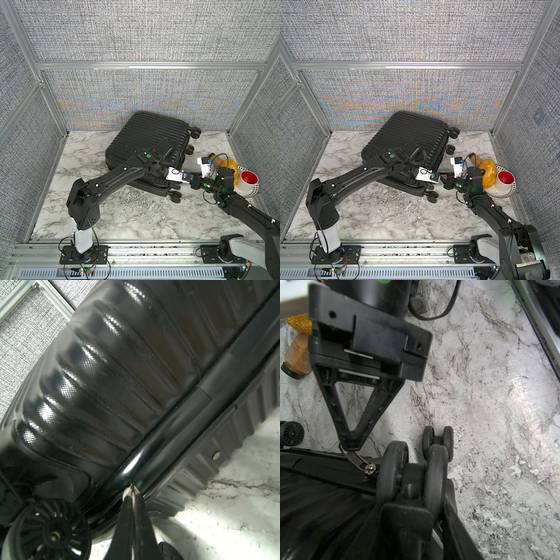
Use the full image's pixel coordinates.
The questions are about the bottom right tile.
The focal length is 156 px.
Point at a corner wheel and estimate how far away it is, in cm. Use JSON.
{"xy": [435, 474], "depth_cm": 8.7}
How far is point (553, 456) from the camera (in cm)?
22.0
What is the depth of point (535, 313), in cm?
23.7
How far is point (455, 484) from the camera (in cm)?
25.1
